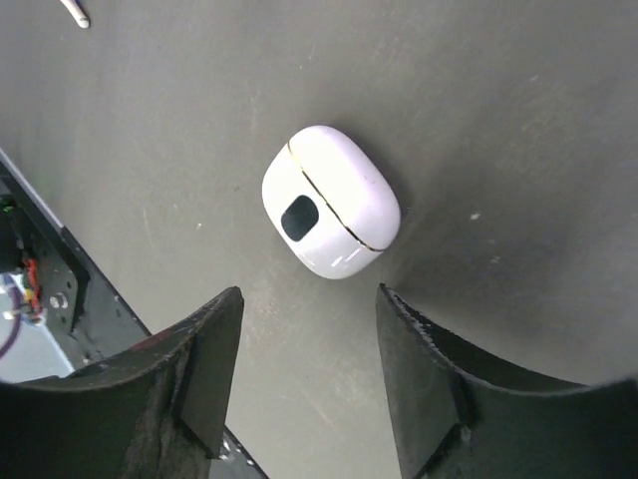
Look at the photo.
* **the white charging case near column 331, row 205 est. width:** 0.051 m.
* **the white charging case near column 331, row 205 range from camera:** 0.132 m.
